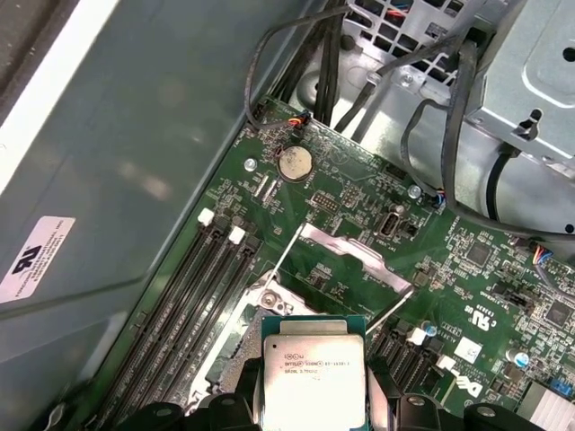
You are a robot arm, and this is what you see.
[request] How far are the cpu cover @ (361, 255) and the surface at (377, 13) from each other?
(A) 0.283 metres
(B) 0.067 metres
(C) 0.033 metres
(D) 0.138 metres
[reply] D
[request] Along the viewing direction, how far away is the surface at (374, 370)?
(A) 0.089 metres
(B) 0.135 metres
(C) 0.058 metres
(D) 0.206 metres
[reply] B
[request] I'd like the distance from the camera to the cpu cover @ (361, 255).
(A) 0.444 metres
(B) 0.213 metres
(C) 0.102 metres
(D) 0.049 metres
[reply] B
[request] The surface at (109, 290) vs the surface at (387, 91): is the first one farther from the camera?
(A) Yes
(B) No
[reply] B
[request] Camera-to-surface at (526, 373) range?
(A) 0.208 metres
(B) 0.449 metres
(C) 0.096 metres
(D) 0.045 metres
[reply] A
